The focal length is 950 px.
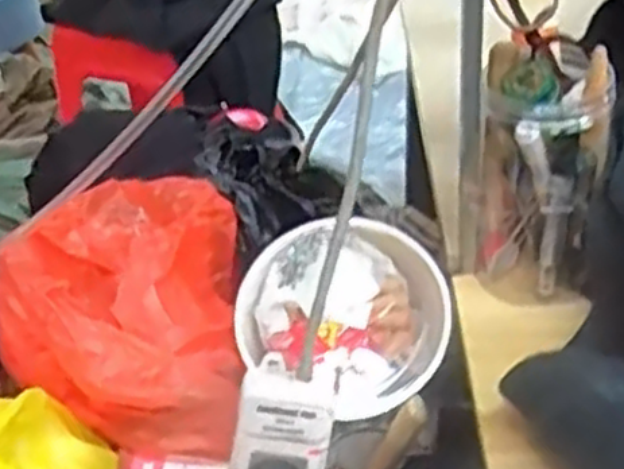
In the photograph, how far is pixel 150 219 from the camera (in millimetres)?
814

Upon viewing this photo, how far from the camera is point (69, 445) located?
2.298 ft

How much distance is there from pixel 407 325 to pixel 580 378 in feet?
0.66

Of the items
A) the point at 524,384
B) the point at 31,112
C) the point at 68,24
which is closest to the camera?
the point at 524,384

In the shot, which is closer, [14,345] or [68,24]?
[14,345]

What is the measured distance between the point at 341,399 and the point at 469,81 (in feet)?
0.75

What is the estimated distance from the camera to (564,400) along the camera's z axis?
19.60 inches

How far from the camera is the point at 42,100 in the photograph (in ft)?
6.86

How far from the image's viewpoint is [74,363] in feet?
2.17

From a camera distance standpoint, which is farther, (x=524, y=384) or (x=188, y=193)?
(x=188, y=193)

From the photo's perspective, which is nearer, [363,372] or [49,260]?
[363,372]

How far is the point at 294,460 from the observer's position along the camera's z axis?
57.7cm

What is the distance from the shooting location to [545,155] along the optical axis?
0.58 metres

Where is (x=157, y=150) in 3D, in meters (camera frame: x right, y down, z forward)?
(-0.197, -0.107, 1.206)

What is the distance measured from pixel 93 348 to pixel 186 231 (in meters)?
0.13

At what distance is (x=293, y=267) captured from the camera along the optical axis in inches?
27.40

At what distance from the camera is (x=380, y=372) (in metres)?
0.66

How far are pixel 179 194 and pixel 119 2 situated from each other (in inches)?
32.49

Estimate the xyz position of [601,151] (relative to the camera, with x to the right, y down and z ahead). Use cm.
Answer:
(17.9, -5.1, 58.7)

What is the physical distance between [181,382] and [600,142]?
0.33 m

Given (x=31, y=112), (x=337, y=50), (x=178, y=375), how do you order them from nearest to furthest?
(x=178, y=375), (x=31, y=112), (x=337, y=50)

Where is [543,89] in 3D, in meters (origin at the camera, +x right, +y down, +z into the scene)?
(0.137, -0.086, 0.564)

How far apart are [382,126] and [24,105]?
0.79 metres
